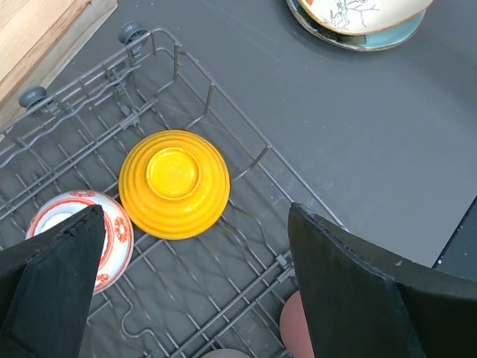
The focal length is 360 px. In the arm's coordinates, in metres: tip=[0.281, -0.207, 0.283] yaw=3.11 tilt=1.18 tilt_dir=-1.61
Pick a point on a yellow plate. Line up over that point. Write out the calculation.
Yellow plate: pixel (174, 180)
Spot straight below the gripper: (191, 256)
Offset right in the picture ≈ -0.018 m
Offset up in the picture ≈ 0.070 m
Picture right, in the arm's axes = (cos(yaw), sin(yaw)) = (cos(3.11), sin(3.11)) = (-1.000, 0.032)
Picture up, in the arm's axes = (-sin(yaw), cos(yaw)) = (-0.032, -1.000)
Move = offset right × picture right + offset up × picture up = -0.018 × (-1.000, 0.032) + 0.070 × (-0.032, -1.000) = (0.016, -0.071) m
Target = tip + move = (0.281, -0.207) + (0.016, -0.071) = (0.297, -0.278) m
Distance to move = √(0.016² + (-0.071)²) = 0.073 m
Lined up before the move (within 0.02 m)? 0.073 ≥ 0.02, so no
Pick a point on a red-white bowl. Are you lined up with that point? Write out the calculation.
Red-white bowl: pixel (64, 205)
Spot straight below the gripper: (191, 256)
Offset right in the picture ≈ -0.127 m
Offset up in the picture ≈ 0.045 m
Picture right, in the arm's axes = (cos(yaw), sin(yaw)) = (cos(3.11), sin(3.11)) = (-1.000, 0.032)
Picture up, in the arm's axes = (-sin(yaw), cos(yaw)) = (-0.032, -1.000)
Move = offset right × picture right + offset up × picture up = -0.127 × (-1.000, 0.032) + 0.045 × (-0.032, -1.000) = (0.126, -0.049) m
Target = tip + move = (0.281, -0.207) + (0.126, -0.049) = (0.407, -0.256) m
Distance to move = √(0.126² + (-0.049)²) = 0.135 m
Lined up (within 0.02 m)? 0.135 ≥ 0.02, so no
